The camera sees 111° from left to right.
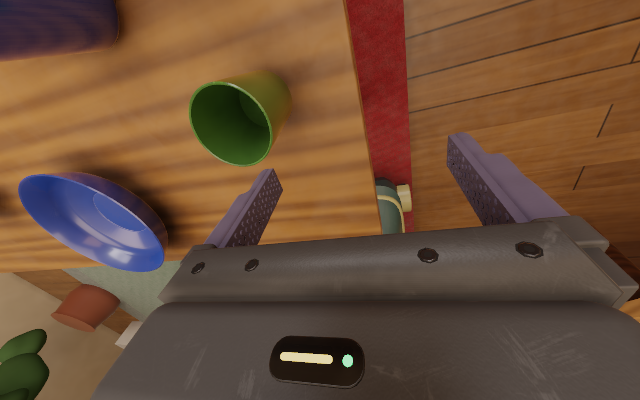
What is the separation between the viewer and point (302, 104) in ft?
0.822

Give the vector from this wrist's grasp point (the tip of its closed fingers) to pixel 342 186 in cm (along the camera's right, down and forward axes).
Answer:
(0.8, 0.4, 16.1)

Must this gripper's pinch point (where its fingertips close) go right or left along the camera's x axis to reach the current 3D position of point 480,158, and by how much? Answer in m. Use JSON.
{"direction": "right", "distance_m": 0.049}

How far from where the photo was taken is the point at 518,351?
3.6 cm

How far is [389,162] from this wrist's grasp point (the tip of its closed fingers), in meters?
0.972

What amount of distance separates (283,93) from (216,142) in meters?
0.080

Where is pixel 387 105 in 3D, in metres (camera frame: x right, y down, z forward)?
(0.273, -0.383, 0.908)

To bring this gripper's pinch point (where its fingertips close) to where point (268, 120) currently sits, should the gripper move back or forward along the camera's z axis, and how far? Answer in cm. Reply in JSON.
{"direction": "forward", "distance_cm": 2.4}

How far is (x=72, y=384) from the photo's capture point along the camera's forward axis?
2934 millimetres

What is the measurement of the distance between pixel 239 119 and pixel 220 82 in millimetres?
86

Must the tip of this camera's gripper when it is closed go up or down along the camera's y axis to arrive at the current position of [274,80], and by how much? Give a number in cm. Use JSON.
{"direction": "up", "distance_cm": 9.3}

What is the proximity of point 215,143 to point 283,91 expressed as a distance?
83mm

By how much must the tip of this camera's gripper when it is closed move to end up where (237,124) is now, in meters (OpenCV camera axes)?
(-0.111, -0.059, 0.091)

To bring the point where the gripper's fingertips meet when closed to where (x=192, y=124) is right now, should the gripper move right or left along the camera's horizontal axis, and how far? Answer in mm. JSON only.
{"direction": "left", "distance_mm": 128}

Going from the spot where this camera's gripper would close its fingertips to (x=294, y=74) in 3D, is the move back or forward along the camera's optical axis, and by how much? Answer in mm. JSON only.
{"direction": "forward", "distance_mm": 84}

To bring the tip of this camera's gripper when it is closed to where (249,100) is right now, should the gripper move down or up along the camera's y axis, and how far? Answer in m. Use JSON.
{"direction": "up", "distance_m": 0.087}

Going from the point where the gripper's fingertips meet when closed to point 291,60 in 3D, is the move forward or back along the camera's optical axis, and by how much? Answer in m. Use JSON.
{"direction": "forward", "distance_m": 0.076}

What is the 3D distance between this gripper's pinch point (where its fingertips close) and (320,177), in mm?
159

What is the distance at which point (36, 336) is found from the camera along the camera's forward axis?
2.111 meters

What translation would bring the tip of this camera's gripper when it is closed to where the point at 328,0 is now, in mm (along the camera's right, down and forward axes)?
(-15, -150, 45)
